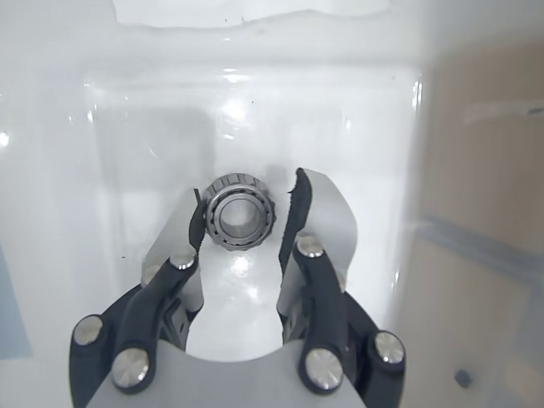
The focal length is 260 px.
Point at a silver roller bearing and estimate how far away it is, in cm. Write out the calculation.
Position in the image: (239, 220)
Edge pixels: (237, 173), (242, 250)
Size in pixels = √((242 - 237)² + (250 - 173)²) = 77 px
Physical size ≈ 3.8 cm
Depth = focal length · physical size / size in pixels = 260 · 3.8 / 77 = 12.8 cm
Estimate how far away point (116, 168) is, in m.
0.126
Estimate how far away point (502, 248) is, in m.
0.096
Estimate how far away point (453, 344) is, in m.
0.119
